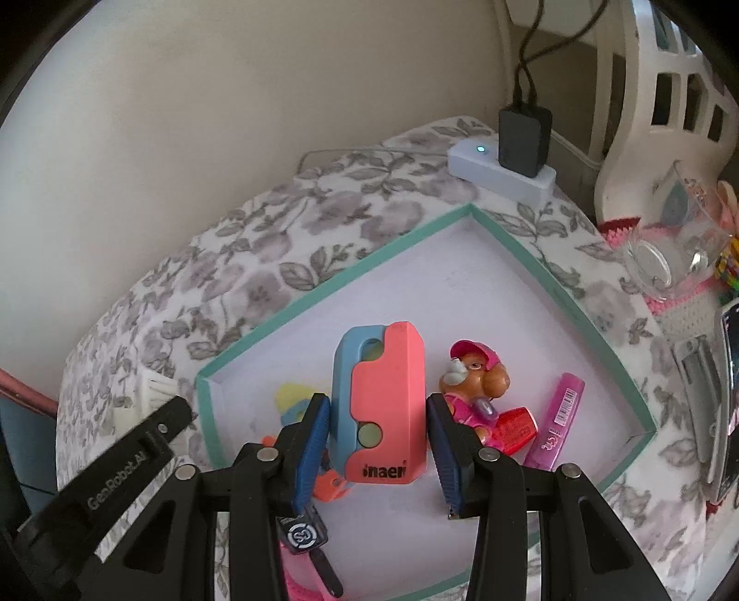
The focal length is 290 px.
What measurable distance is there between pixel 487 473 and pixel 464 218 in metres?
0.211

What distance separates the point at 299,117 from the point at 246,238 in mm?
196

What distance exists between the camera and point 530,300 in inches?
7.71

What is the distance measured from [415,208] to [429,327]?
0.441 ft

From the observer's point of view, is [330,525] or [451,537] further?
[330,525]

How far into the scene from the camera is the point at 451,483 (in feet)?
0.235

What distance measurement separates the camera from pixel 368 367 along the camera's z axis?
11.9 cm

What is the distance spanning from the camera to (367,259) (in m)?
0.221

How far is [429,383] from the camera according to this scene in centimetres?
19.3

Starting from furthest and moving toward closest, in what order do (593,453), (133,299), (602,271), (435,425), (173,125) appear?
(133,299), (173,125), (602,271), (593,453), (435,425)

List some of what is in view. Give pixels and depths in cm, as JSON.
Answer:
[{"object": "block", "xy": [380, 407], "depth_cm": 11.1}, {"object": "toy dog", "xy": [470, 383], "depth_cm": 15.1}]

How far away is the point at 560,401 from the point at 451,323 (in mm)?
98

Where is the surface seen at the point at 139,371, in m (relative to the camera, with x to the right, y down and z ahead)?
(-0.336, 0.065, 0.300)

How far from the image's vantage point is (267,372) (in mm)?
235

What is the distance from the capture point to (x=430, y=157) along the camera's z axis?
1.002ft

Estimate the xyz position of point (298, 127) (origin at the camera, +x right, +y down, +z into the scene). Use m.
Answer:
(-0.112, -0.293, 0.334)

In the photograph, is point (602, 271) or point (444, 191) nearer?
point (602, 271)

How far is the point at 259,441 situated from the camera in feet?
0.688
